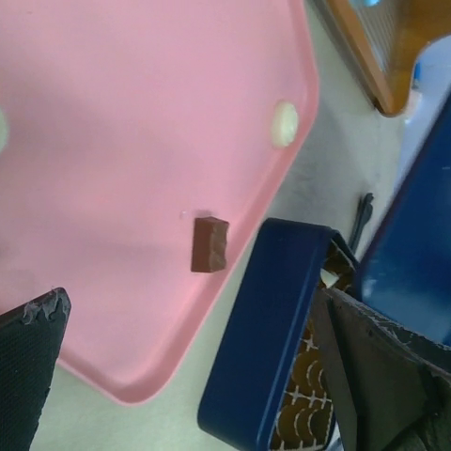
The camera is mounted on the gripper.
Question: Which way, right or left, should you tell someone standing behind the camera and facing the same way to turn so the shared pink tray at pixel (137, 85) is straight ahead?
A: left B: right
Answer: A

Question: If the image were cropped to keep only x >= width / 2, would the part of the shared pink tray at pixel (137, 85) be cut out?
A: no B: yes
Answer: B

